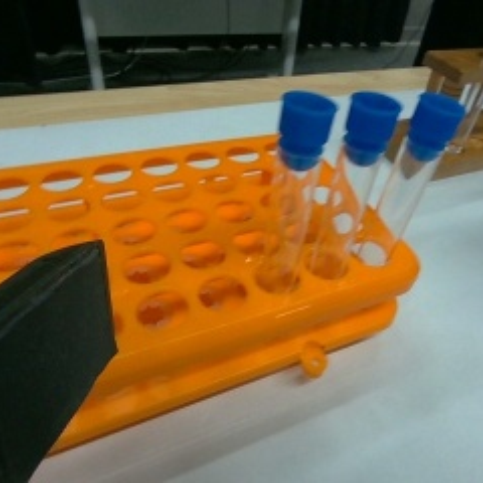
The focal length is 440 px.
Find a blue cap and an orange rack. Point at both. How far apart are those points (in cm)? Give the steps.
Blue cap: at (308, 109), depth ≈ 12.1 cm
Orange rack: at (170, 202), depth ≈ 19.9 cm
Offset in the image plane ≈ 6.1 cm
Depth offset = 19.9 − 12.1 = 7.8 cm
Total distance = √(offset in the image plane² + depth offset²) = √(6.1² + 7.8²) = 9.9 cm
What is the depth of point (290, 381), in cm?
19.3
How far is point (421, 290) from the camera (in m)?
0.245
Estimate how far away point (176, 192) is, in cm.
20.6
